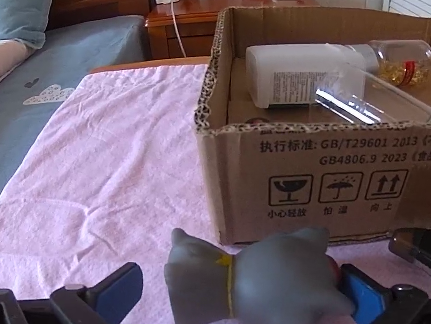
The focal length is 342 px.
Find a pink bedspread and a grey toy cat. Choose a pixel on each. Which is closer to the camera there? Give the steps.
Pink bedspread: at (98, 171), depth ≈ 24.4 cm
Grey toy cat: at (262, 291), depth ≈ 12.1 cm
Depths: 12.1 < 24.4
Closer: grey toy cat
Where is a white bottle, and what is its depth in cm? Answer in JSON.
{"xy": [299, 80], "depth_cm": 23.1}
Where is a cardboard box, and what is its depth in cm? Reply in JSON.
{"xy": [404, 177], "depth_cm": 15.3}
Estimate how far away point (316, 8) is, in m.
0.320
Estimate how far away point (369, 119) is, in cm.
18.5
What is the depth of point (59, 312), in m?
0.078
